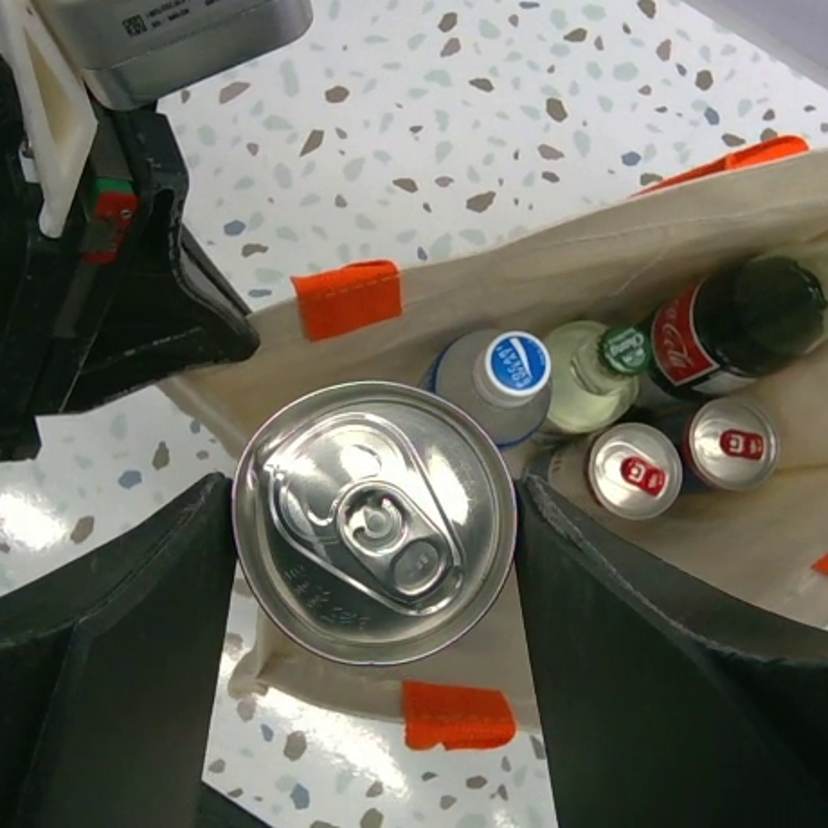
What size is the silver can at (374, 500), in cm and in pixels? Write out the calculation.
Physical size ~ 5.3 cm
Opposite edges: (374, 382), (374, 663)
Size in the image = 663 - 382 = 281 px
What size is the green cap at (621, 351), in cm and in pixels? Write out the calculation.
Physical size ~ 2.6 cm
Opposite edges: (600, 351), (650, 351)
Size in the image = 650 - 600 = 50 px
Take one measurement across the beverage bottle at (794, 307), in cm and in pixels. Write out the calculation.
Physical size ~ 5.1 cm
Opposite edges: (768, 250), (812, 347)
Size in the image = sqrt((812 - 768)**2 + (347 - 250)**2) = 107 px
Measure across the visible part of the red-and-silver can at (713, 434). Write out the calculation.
Physical size ~ 4.7 cm
Opposite edges: (706, 403), (725, 488)
Size in the image = sqrt((725 - 706)**2 + (488 - 403)**2) = 87 px
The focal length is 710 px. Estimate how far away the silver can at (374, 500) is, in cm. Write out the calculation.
Distance = focal length * physical size / size in the image = 710 * 5.3 / 281 = 13.4 cm
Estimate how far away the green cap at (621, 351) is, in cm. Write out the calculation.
Distance = focal length * physical size / size in the image = 710 * 2.6 / 50 = 36.9 cm
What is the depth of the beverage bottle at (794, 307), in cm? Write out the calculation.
Distance = focal length * physical size / size in the image = 710 * 5.1 / 107 = 33.8 cm
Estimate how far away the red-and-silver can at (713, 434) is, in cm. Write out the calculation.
Distance = focal length * physical size / size in the image = 710 * 4.7 / 87 = 38.4 cm
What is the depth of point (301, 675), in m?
0.257
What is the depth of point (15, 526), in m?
0.479
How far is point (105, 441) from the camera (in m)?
0.493
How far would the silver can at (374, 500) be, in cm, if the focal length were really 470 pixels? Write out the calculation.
Distance = focal length * physical size / size in the image = 470 * 5.3 / 281 = 8.9 cm
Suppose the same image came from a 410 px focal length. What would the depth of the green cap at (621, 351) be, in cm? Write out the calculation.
Distance = focal length * physical size / size in the image = 410 * 2.6 / 50 = 21.3 cm
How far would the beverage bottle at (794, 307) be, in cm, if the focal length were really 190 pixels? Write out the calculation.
Distance = focal length * physical size / size in the image = 190 * 5.1 / 107 = 9.1 cm
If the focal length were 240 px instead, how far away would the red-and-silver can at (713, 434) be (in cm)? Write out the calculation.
Distance = focal length * physical size / size in the image = 240 * 4.7 / 87 = 13.0 cm
